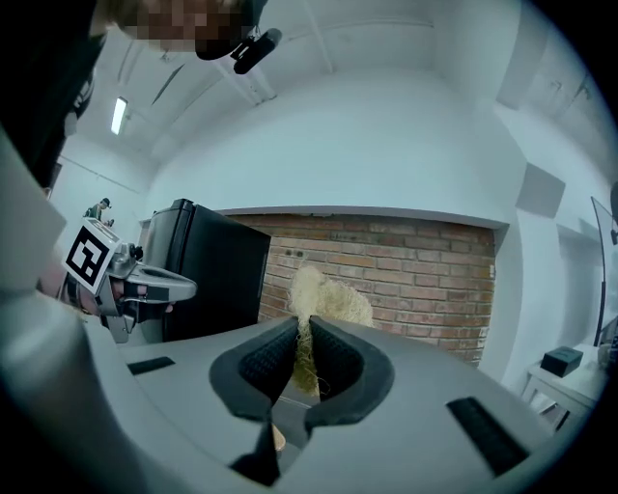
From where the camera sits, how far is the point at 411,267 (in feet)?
1.946

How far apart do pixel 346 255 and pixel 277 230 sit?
440 millimetres

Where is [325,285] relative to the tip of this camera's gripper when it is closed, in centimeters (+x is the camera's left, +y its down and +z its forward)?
(-2.2, -1.7, 1.3)

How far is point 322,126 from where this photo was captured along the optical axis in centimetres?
79.0

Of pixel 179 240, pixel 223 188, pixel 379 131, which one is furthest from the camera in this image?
pixel 223 188

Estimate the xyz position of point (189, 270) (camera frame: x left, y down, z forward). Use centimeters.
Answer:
(31.0, 7.2, 31.6)

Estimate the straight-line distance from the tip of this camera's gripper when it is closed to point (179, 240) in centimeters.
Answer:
36.7

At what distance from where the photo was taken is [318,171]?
71.4cm

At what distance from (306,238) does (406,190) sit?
548 mm

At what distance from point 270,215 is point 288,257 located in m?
0.312

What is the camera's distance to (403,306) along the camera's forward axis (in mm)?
567

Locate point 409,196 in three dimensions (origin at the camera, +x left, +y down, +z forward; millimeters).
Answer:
(-435, -201, 537)

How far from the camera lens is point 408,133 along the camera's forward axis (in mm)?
586

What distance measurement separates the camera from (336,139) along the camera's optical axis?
726 millimetres

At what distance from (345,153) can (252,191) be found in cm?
58.5

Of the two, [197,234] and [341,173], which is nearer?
[197,234]

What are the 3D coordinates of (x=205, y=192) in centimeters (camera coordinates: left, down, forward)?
(90.1, -44.2, 107.9)

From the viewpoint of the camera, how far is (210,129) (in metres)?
1.512

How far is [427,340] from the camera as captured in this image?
486 mm

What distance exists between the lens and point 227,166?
3.421 ft

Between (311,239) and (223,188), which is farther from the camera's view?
(223,188)

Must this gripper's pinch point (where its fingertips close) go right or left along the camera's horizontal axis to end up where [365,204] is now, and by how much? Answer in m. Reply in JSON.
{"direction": "right", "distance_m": 0.254}

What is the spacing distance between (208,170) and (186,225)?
1272 mm

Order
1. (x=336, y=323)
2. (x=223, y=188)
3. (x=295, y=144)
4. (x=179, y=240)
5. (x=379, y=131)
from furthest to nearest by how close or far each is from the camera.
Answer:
(x=223, y=188), (x=295, y=144), (x=379, y=131), (x=179, y=240), (x=336, y=323)

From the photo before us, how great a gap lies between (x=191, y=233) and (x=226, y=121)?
2.013 meters

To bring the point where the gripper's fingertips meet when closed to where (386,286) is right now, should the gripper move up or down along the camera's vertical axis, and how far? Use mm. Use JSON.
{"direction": "down", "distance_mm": 147}

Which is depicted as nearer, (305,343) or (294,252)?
(305,343)
